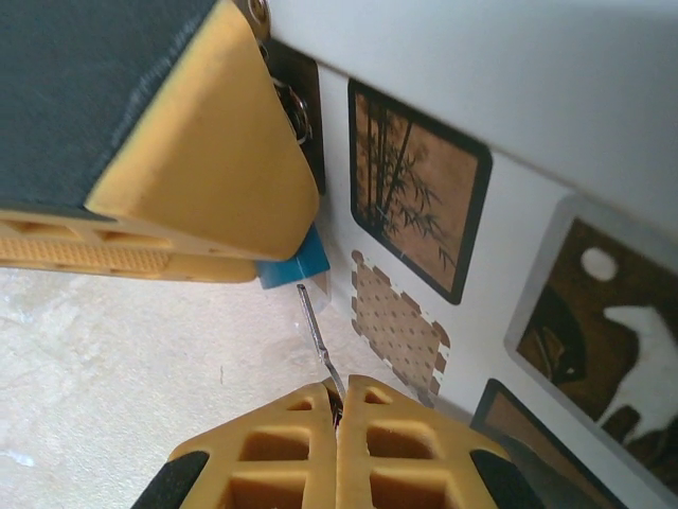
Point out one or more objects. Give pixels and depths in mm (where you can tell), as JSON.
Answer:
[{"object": "white box", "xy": [550, 127], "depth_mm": 43}, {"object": "key", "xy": [318, 340]}, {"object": "padlock", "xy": [304, 266], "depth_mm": 88}]

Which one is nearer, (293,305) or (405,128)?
(405,128)

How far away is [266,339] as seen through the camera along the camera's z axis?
0.571ft

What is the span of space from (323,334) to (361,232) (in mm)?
88

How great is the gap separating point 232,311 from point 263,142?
129 mm

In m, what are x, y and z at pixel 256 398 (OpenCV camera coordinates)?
(-0.031, 0.057, 0.161)

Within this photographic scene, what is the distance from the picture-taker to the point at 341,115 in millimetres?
78

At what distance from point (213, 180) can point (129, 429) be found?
146 mm

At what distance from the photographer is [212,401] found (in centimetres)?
16.4

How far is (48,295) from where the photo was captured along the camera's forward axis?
0.209m

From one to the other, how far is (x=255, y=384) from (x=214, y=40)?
13.5cm

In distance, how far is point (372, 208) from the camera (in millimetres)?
83

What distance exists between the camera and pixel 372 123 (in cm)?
7.1

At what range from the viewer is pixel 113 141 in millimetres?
52

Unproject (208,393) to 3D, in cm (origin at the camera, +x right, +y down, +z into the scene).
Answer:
(-5.1, 5.7, 16.6)

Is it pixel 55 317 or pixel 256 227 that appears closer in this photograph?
pixel 256 227

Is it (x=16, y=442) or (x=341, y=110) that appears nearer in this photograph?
(x=341, y=110)

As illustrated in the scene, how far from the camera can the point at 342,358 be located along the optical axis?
164 millimetres
